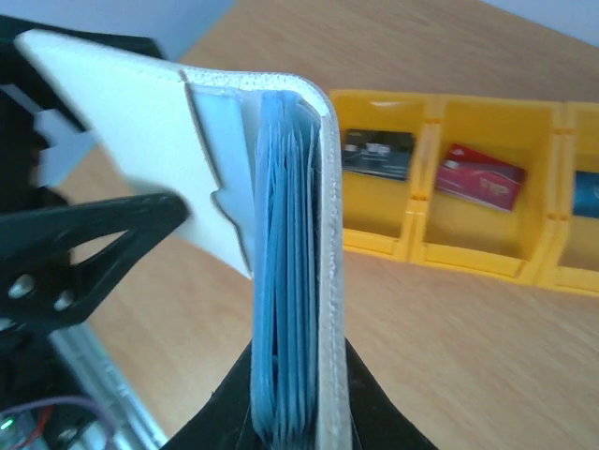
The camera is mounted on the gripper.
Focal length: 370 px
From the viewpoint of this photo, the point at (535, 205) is 36 centimetres away.
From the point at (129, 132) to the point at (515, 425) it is 42 centimetres.
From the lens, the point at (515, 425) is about 35 centimetres away.
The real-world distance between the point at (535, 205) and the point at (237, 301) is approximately 35 centimetres.
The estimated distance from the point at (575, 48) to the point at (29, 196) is 59 centimetres.
